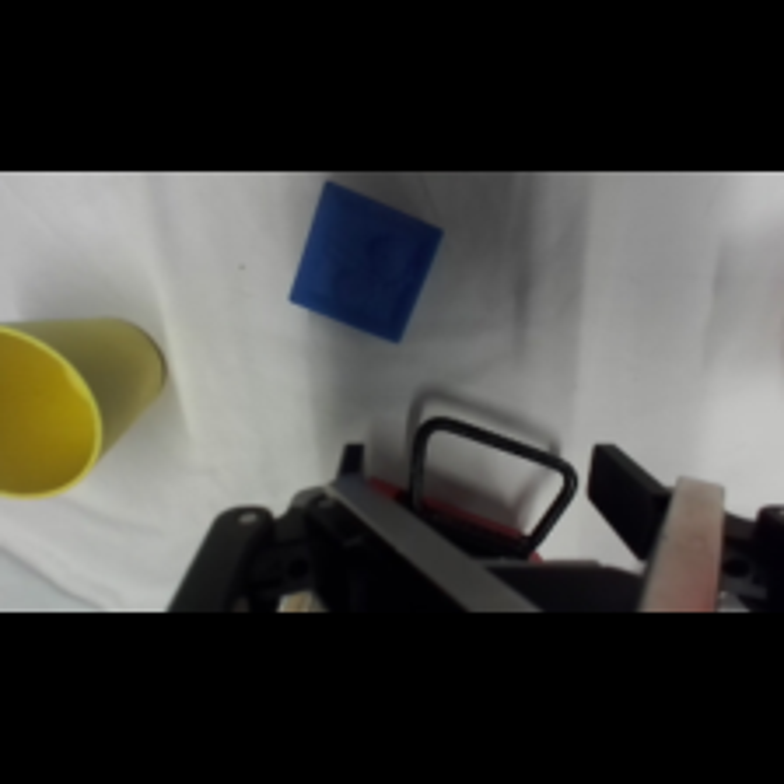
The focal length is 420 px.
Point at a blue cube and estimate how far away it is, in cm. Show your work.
Pixel: (365, 260)
Endpoints: (308, 241), (421, 288)
Span in the image = sqrt((421 - 308)^2 + (288 - 241)^2) = 122 px
Actual span ≈ 5.6 cm
Depth = focal length * actual span / span in the image = 420 * 5.6 / 122 = 19.3 cm
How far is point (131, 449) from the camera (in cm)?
27.3
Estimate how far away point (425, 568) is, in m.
0.079
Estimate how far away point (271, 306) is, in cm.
24.9
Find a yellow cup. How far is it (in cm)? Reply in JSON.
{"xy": [71, 404], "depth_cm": 25.2}
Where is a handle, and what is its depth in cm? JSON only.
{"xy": [491, 477], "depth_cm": 28.6}
